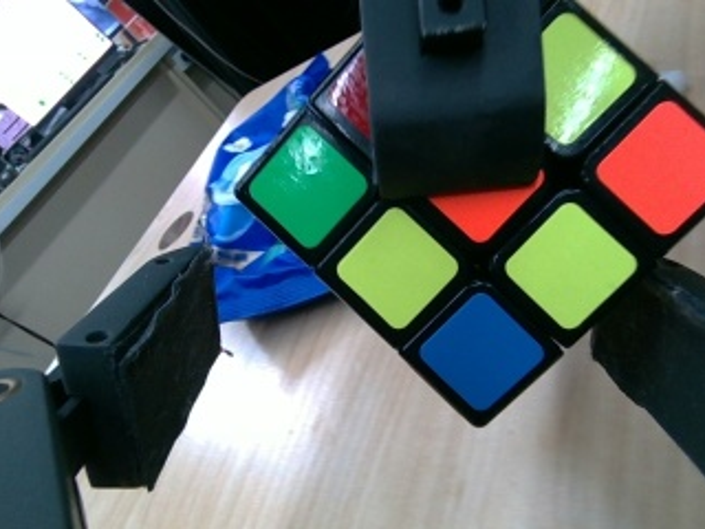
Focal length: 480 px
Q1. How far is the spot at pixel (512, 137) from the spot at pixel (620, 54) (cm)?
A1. 2.8 centimetres

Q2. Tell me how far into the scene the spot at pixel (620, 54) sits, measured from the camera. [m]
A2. 0.074 metres

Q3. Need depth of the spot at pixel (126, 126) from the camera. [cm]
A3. 162.9 centimetres

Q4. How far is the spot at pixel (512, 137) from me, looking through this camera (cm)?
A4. 6.5 centimetres

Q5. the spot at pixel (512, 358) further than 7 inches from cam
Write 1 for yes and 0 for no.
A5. 0

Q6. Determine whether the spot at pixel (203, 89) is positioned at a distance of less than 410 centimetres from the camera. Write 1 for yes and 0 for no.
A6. 1

